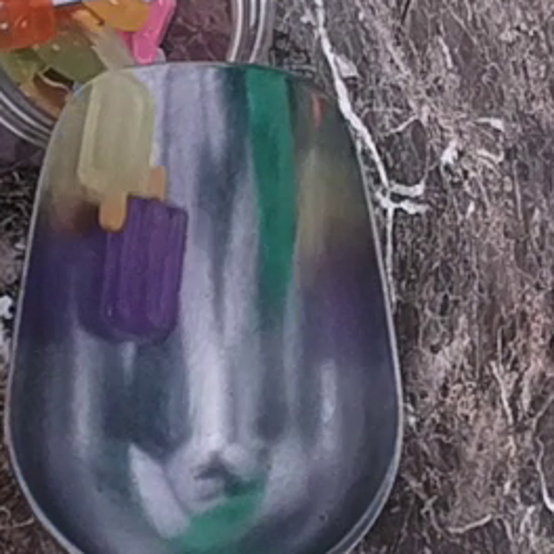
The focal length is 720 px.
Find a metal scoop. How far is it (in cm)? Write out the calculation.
Location: (259, 395)
Opposite edges: (9, 399), (398, 432)
Size in pixels = sqrt((398 - 9)^2 + (432 - 399)^2) = 390 px
True size ≈ 5.8 cm
Depth = focal length * true size / size in pixels = 720 * 5.8 / 390 = 10.7 cm
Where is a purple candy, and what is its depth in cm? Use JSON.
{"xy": [143, 269], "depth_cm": 10.6}
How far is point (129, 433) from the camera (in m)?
0.10
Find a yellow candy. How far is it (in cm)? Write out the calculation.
Location: (116, 141)
Opposite edges: (80, 152), (153, 144)
Size in pixels = sqrt((153 - 80)^2 + (152 - 144)^2) = 73 px
True size ≈ 1.2 cm
Depth = focal length * true size / size in pixels = 720 * 1.2 / 73 = 11.8 cm
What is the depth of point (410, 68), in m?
0.29
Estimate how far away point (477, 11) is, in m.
0.32
